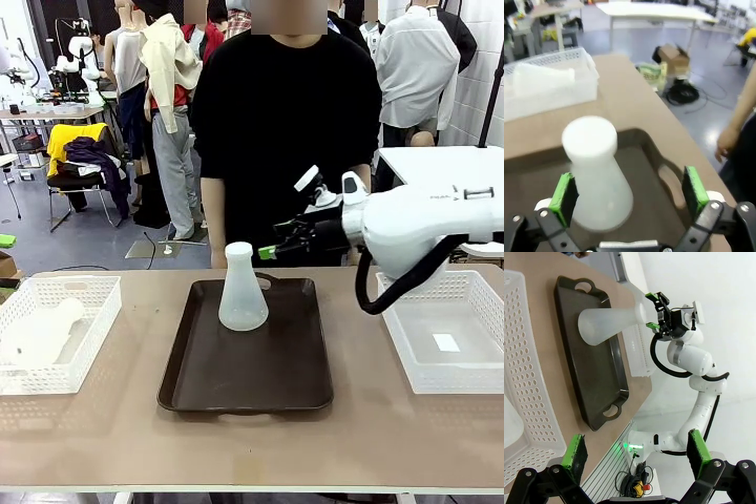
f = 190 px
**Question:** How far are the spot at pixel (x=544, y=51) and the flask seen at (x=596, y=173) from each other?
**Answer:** 121 inches

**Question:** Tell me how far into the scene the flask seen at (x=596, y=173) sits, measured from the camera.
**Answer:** 7 inches

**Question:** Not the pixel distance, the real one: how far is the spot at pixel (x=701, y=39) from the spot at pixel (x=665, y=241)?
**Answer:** 162 inches

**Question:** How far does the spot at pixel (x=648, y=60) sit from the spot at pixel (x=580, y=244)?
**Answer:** 102 inches

